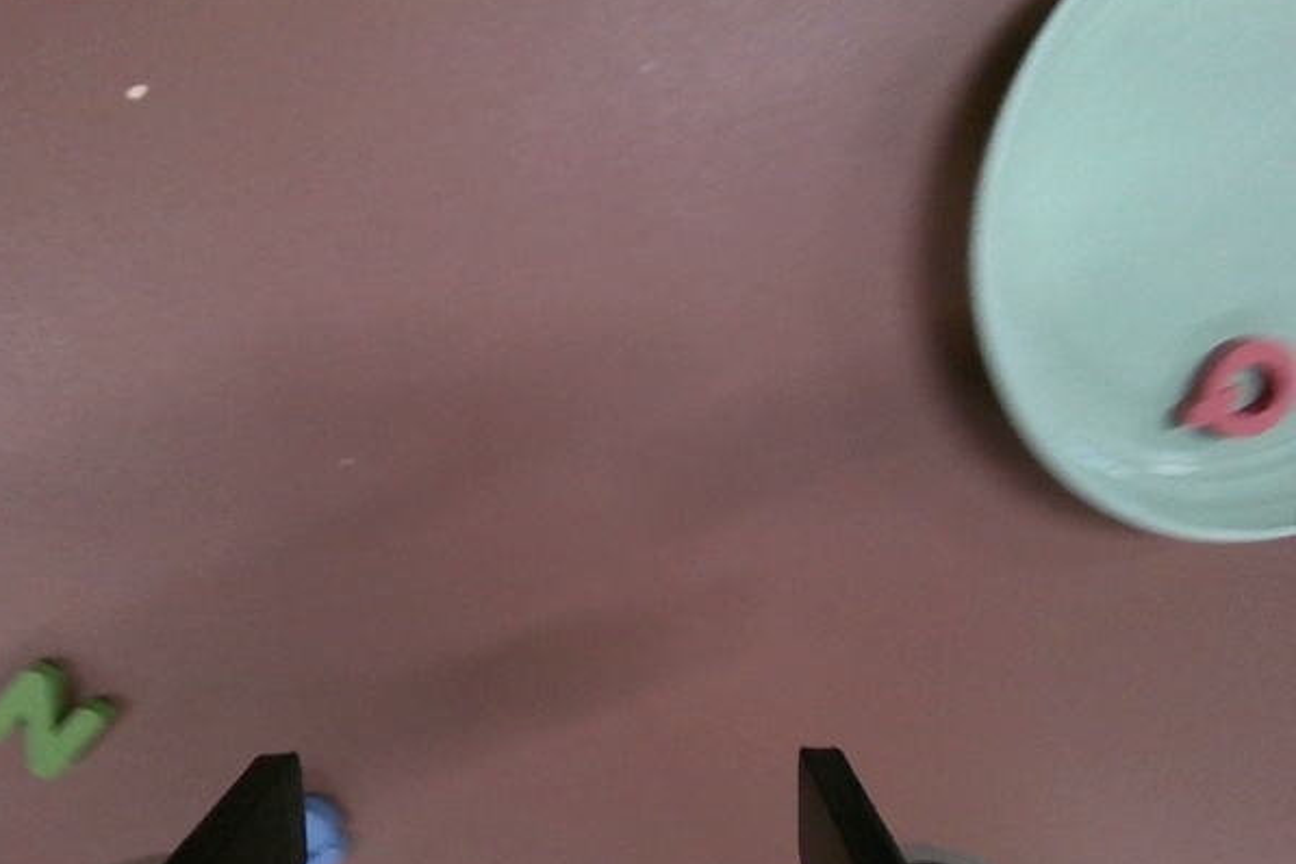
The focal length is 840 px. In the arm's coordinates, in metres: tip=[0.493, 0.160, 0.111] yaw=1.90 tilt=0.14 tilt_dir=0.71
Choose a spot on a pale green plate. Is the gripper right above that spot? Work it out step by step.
Pale green plate: at (1134, 226)
Spot straight below the gripper: (550, 553)
Offset right in the picture ~ 0.184 m
Offset up in the picture ~ 0.103 m
Picture right, in the arm's axes = (cos(yaw), sin(yaw)) = (cos(1.90), sin(1.90)) = (-0.323, 0.946)
Picture up, in the arm's axes = (-sin(yaw), cos(yaw)) = (-0.946, -0.323)
Move = offset right * picture right + offset up * picture up = 0.184 * (-0.323, 0.946) + 0.103 * (-0.946, -0.323) = (-0.157, 0.141) m
New position = tip + move = (0.493, 0.160) + (-0.157, 0.141) = (0.336, 0.301) m
Length of the move = sqrt((-0.157)**2 + 0.141**2) = 0.211 m
Lined up (within 0.02 m)? 0.211 >= 0.02, so no
